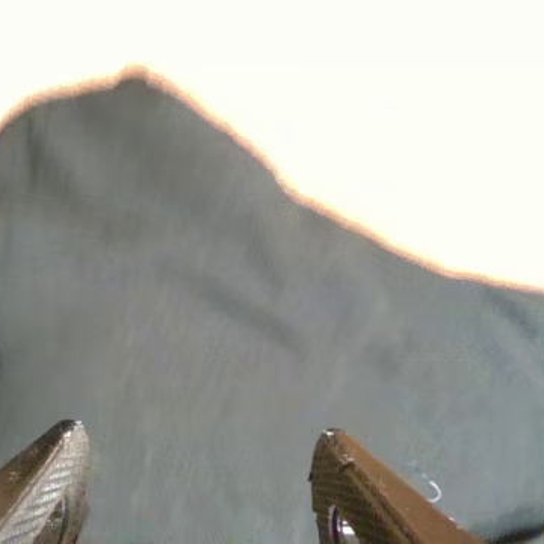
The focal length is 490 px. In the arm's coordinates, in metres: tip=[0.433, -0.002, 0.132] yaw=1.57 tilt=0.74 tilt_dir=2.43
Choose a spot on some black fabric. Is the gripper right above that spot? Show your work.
Black fabric: pixel (123, 293)
Where the gripper would land: (36, 369)
Offset right in the picture ≈ 0.041 m
Offset up in the picture ≈ 0.036 m
Picture right, in the arm's axes = (cos(yaw), sin(yaw)) = (cos(1.57), sin(1.57)) = (0.001, 1.000)
Picture up, in the arm's axes = (-sin(yaw), cos(yaw)) = (-1.000, 0.001)
Move = offset right × picture right + offset up × picture up = 0.041 × (0.001, 1.000) + 0.036 × (-1.000, 0.001) = (-0.036, 0.041) m
New position = tip + move = (0.433, -0.002) + (-0.036, 0.041) = (0.397, 0.039) m
Distance to move = √((-0.036)² + 0.041²) = 0.055 m
Lined up (within 0.02 m)? 0.055 ≥ 0.02, so no
